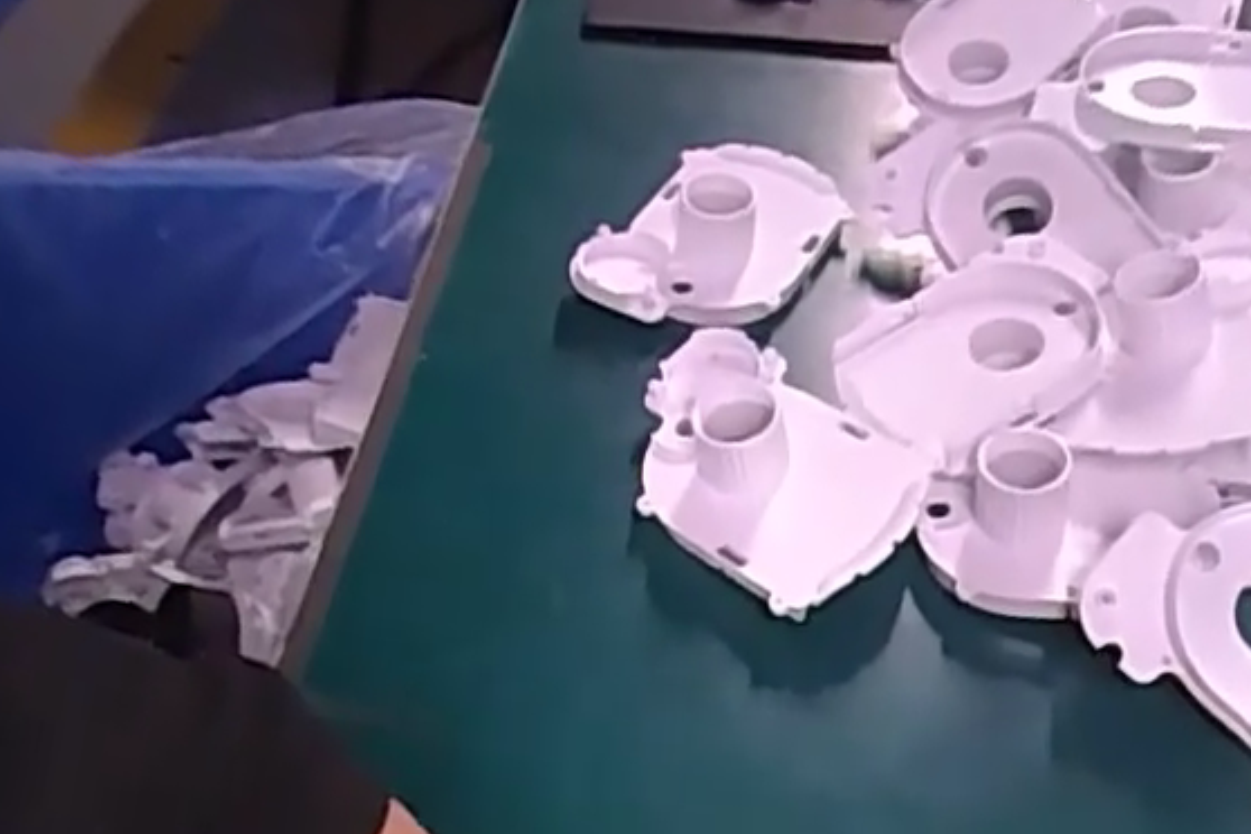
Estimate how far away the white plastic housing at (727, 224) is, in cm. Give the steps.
Edges: (577, 247), (832, 245)
Physical size ≈ 9.3 cm
Apparent size = √((832 - 577)² + (247 - 245)²) = 255 px
Focal length ≈ 1450 px
Depth = focal length × physical size / apparent size = 1450 × 9.3 / 255 = 52.9 cm
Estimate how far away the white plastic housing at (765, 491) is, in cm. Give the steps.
Edges: (647, 385), (892, 552)
Physical size ≈ 9.2 cm
Apparent size = √((892 - 647)² + (552 - 385)²) = 297 px
Depth = focal length × physical size / apparent size = 1450 × 9.2 / 297 = 44.9 cm
